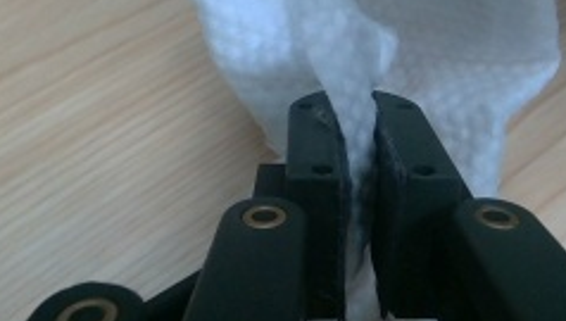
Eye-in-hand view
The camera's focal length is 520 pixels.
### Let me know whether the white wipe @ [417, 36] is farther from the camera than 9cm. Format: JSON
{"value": true}

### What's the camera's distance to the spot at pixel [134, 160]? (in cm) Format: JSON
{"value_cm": 12.6}

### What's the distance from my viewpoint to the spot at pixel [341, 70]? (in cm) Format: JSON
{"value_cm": 9.6}

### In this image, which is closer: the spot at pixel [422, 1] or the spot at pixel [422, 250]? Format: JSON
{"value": "spot at pixel [422, 250]"}

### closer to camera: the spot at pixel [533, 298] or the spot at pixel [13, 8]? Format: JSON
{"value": "spot at pixel [533, 298]"}

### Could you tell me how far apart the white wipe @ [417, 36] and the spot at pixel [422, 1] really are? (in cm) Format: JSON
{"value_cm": 0.8}

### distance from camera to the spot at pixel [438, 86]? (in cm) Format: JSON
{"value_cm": 10.9}

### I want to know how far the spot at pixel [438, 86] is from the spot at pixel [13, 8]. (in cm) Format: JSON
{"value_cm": 12.0}

